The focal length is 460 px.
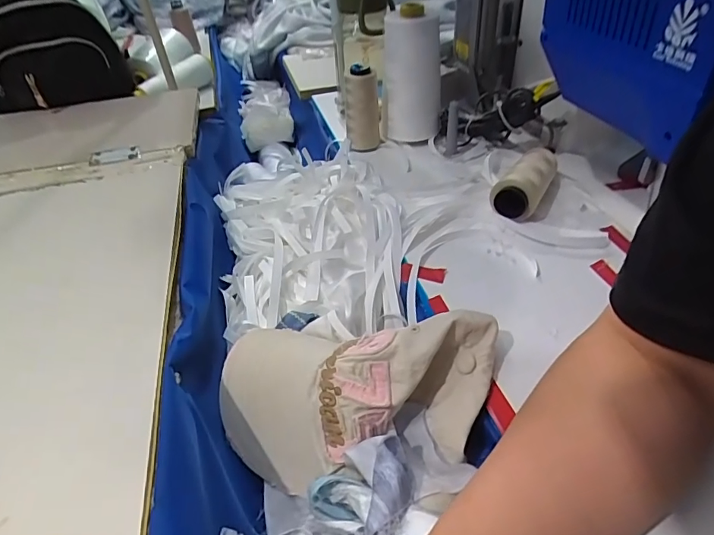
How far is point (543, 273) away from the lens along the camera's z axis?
0.44 meters

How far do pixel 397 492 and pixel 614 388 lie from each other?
0.476ft

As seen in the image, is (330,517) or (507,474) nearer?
(507,474)

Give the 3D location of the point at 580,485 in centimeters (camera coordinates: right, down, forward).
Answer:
(11.4, 11.1, 23.4)

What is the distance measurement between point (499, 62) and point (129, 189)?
537 mm

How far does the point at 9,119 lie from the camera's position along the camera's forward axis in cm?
74.4

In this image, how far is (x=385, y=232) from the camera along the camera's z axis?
50.7 centimetres

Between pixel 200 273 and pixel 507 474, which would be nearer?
pixel 507 474

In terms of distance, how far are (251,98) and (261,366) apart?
3.228 ft

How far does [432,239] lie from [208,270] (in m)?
0.23

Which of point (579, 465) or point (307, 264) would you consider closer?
point (579, 465)

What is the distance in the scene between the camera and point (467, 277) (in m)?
0.45

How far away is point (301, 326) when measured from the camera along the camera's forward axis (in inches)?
17.75

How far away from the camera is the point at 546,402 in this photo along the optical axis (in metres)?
0.28

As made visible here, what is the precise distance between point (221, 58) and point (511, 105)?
3.644 ft

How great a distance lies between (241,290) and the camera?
475 millimetres

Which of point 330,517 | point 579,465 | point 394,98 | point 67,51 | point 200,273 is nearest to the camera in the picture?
point 579,465

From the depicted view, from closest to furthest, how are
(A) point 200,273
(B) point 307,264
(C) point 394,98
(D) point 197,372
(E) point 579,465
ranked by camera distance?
(E) point 579,465 < (D) point 197,372 < (A) point 200,273 < (B) point 307,264 < (C) point 394,98

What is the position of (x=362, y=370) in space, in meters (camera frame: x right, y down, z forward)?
(0.004, 0.077, 0.344)

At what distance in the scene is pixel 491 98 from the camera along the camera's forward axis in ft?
2.24

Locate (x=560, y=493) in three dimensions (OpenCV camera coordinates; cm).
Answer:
(10.1, 11.3, 22.9)

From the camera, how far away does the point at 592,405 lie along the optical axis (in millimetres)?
260

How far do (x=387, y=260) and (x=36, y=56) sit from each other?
2.202 ft
